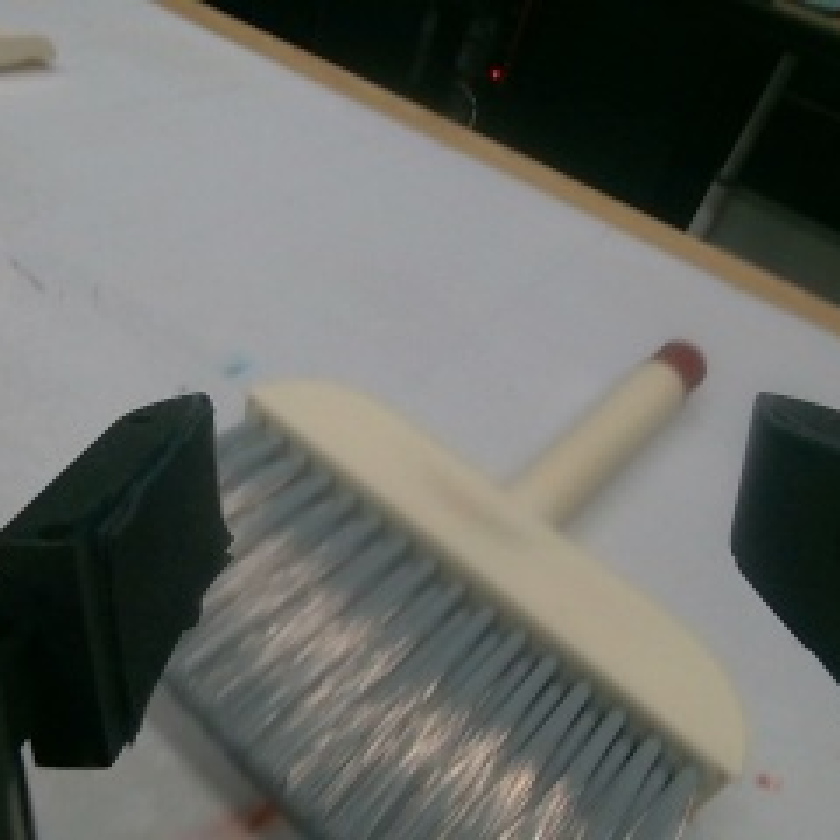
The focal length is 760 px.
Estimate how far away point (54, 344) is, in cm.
25.2
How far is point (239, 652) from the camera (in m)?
0.172
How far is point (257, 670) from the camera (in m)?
0.169
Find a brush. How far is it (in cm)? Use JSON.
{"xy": [572, 705], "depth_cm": 17.7}
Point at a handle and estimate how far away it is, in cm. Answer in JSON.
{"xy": [575, 463], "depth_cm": 26.7}
